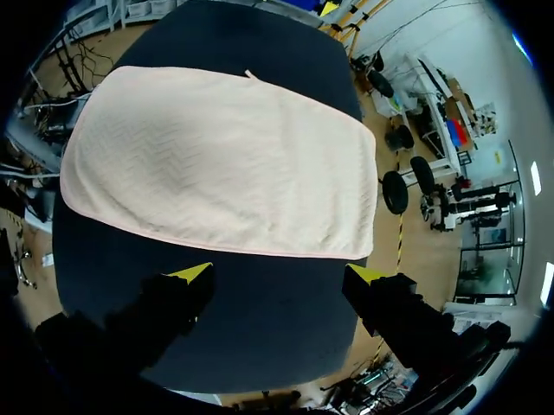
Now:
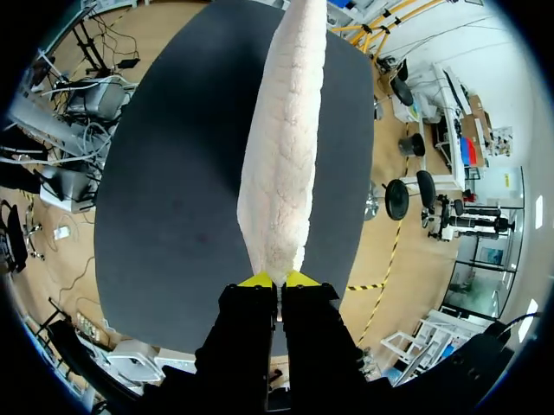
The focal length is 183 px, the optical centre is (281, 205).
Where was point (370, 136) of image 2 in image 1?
[356, 108]
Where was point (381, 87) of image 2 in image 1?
[359, 86]
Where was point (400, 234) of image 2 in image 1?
[403, 231]
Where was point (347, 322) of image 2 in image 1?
[363, 333]
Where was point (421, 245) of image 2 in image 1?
[426, 240]
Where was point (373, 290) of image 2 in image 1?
hidden
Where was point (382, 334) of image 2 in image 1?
hidden
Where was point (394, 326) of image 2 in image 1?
hidden
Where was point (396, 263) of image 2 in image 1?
[404, 261]
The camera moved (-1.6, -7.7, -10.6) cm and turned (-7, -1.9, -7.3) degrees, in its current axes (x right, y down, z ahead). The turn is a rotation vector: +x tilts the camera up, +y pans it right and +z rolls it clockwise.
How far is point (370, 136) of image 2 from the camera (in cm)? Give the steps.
In image 1: (356, 108)
Lens distortion: too large to triangulate
Estimated depth ≈ 49.5 cm
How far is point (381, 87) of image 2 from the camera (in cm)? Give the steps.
In image 1: (359, 86)
Lens distortion: too large to triangulate
Estimated depth ≈ 149.7 cm
